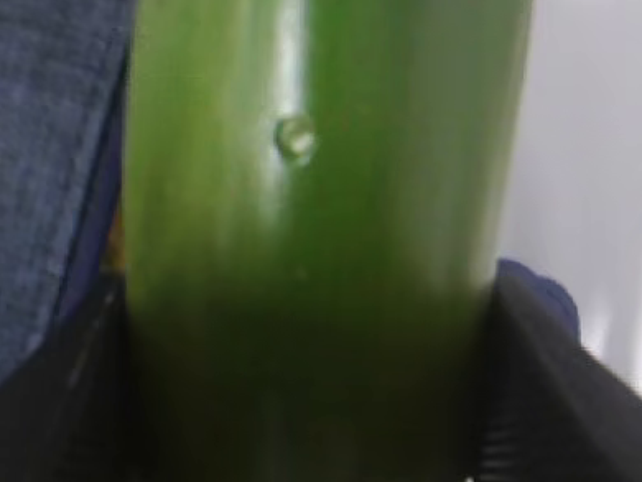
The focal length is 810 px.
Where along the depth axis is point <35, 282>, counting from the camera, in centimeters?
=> 15
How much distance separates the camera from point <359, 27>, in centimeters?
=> 8
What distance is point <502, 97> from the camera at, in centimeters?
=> 9
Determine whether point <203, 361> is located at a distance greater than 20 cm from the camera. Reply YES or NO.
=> NO
